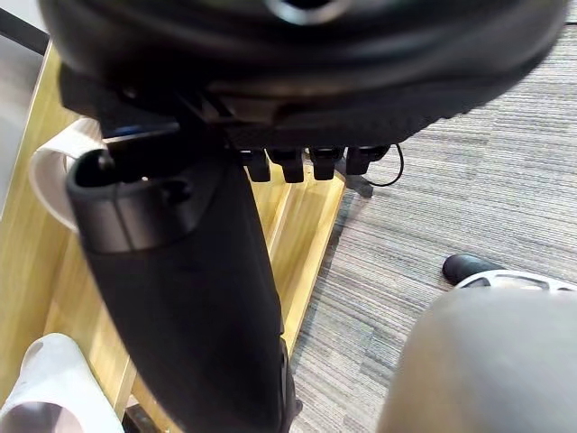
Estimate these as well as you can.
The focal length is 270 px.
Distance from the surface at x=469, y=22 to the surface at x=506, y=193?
That's roughly 0.59 metres.

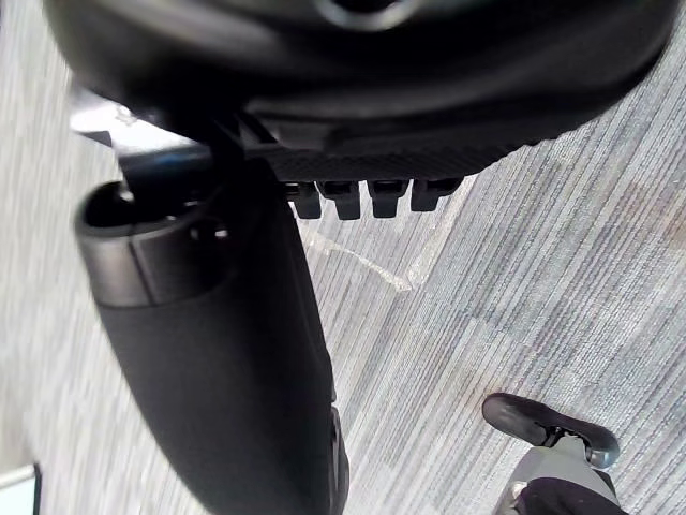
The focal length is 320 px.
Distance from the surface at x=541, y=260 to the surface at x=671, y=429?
That's roughly 0.31 metres.

